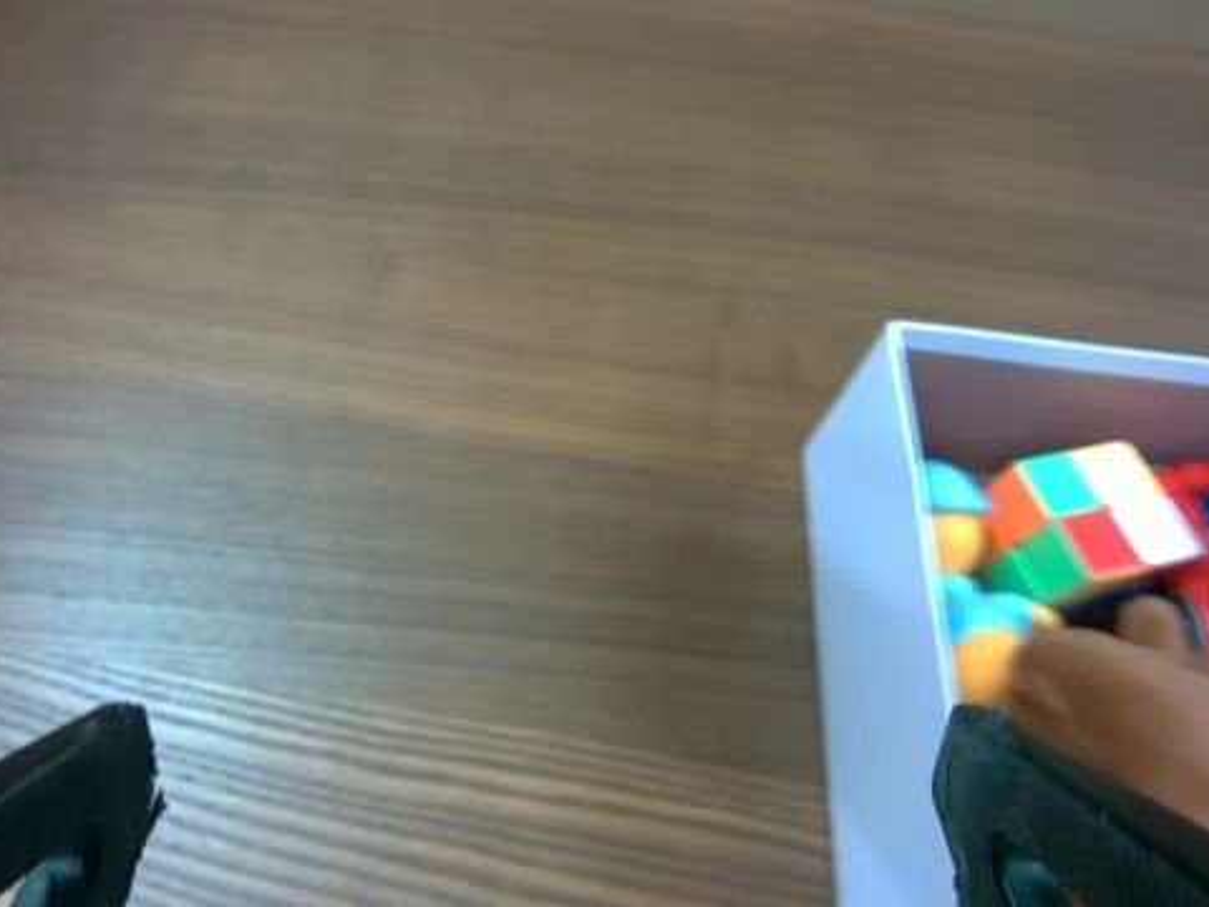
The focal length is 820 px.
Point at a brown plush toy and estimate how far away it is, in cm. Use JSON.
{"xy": [1157, 714], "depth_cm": 22.2}
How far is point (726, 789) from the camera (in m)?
0.291
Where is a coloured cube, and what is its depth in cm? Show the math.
Position in the image: (1089, 525)
Edge pixels: (995, 547), (1162, 492)
Size in pixels = sqrt((1162 - 995)^2 + (547 - 492)^2) = 176 px
Actual size: about 6.4 cm
Depth = focal length * actual size / size in pixels = 820 * 6.4 / 176 = 29.8 cm
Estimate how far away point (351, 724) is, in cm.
29.4
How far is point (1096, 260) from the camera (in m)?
0.441
